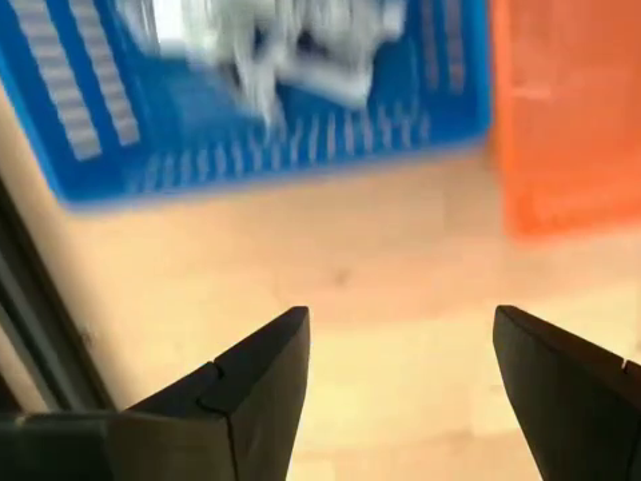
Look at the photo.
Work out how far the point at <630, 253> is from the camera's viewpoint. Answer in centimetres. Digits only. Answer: 21.0
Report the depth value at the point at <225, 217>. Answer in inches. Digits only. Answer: 8.6
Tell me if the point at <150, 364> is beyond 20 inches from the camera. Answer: no
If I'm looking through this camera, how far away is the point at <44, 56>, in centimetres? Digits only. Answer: 15.3
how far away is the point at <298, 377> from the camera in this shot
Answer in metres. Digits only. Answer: 0.092
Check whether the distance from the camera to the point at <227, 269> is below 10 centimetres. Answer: no
